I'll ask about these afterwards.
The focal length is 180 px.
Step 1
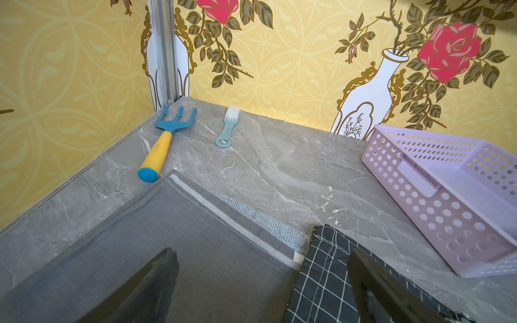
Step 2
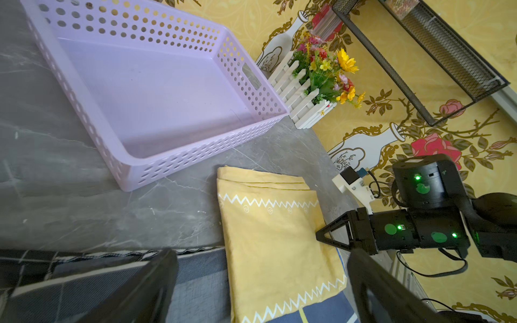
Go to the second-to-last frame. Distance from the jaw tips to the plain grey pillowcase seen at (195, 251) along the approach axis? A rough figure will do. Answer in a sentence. The fingertips would draw even with the plain grey pillowcase seen at (195, 251) after a forward move of 71 mm.
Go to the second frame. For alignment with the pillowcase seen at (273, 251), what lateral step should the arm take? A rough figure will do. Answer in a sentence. The left-right offset of the pillowcase seen at (273, 251) with respect to the end effector is 22 mm right.
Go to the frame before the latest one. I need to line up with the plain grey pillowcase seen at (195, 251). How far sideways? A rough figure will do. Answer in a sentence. In the left-right direction, the plain grey pillowcase seen at (195, 251) is displaced from the claw by 71 mm left.
